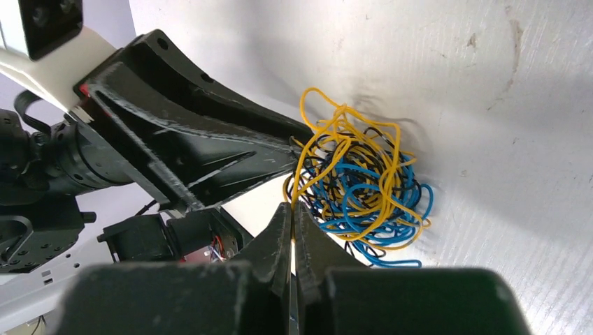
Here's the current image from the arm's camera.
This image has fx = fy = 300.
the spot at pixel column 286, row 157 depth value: 189mm
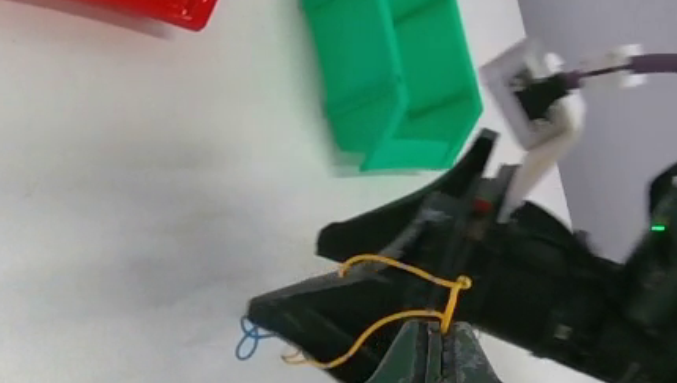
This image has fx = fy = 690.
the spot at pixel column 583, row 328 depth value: 288mm
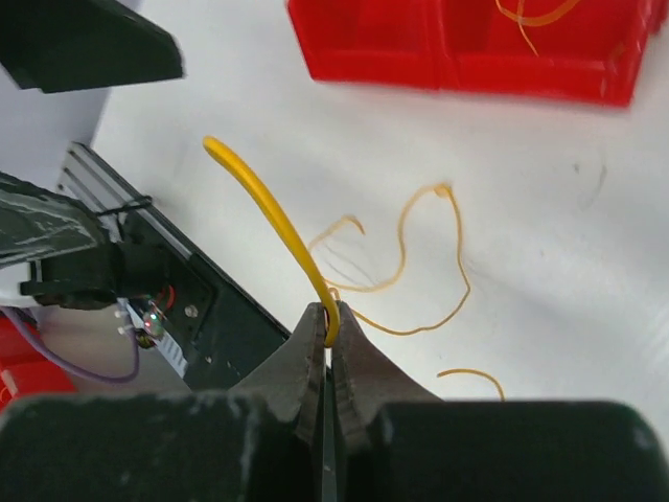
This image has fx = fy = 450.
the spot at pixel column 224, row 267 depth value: 486mm
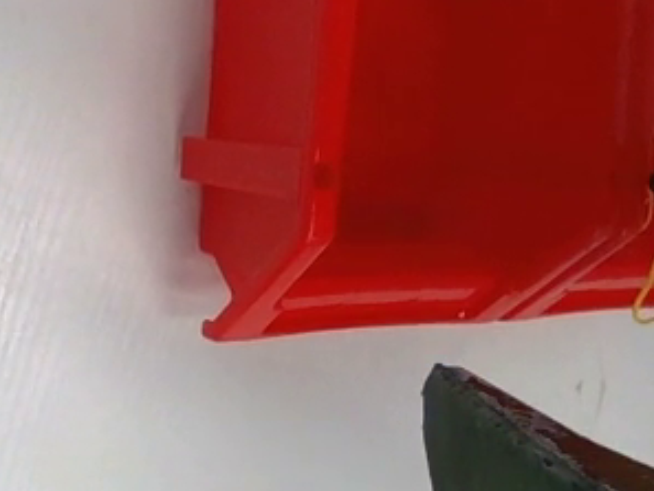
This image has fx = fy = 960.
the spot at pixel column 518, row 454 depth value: 113mm
